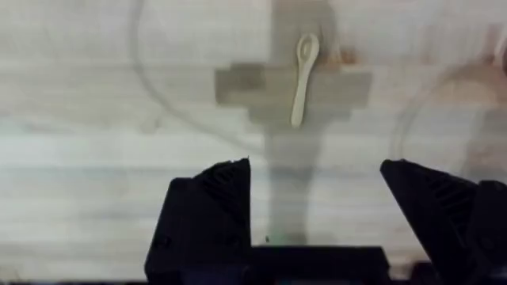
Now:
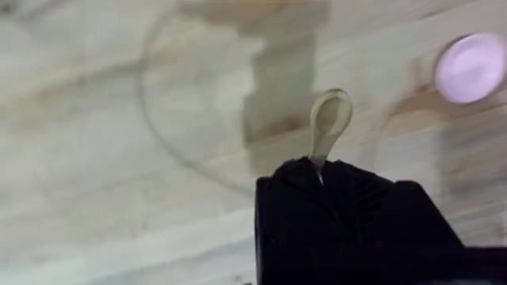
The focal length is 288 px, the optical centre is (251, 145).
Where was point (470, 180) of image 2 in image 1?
[490, 166]
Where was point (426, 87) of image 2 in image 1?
[494, 59]
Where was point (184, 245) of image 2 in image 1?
[191, 159]
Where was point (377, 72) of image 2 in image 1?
[453, 27]
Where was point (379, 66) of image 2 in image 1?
[458, 21]
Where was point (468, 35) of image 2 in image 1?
out of view
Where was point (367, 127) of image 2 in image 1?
[419, 84]
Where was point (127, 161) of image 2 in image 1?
[156, 49]
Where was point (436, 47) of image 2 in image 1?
out of view
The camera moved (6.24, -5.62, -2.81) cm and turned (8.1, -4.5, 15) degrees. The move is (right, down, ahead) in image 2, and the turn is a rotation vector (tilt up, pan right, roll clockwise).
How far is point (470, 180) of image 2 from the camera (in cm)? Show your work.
Same point in image 1: (490, 166)
Lens distortion: small
Corrected for the turn = (490, 166) rotated by (-8.1, 4.5, -15) degrees = (535, 139)
Shift in x = 535 - 470 = 65 px
Pixels from centre = 535 - 251 = 284 px
Depth = (focal length * move right - pixels from centre * move ahead) / shift = (288 * 6.24 - 284 * (-2.81)) / 65 = (1797.12 - (-798.04)) / 65 = 2595.16 / 65 = 39.9 cm
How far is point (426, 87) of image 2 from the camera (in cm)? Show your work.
Same point in image 1: (494, 59)
Lens distortion: small
Corrected for the turn = (494, 59) rotated by (-8.1, 4.5, -15) degrees = (495, 34)
Shift in x = 495 - 426 = 69 px
Pixels from centre = 495 - 251 = 244 px
Depth = (focal length * move right - pixels from centre * move ahead) / shift = (288 * 6.24 - 244 * (-2.81)) / 69 = (1797.12 - (-685.64)) / 69 = 2482.76 / 69 = 36.0 cm
